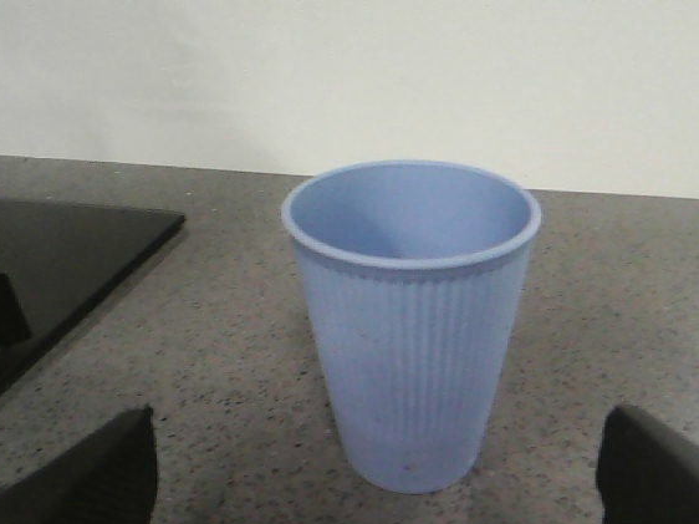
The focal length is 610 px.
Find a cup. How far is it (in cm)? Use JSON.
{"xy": [414, 324], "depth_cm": 17.1}
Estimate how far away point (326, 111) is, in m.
0.48
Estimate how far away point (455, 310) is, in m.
0.17
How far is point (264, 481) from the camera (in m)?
0.23
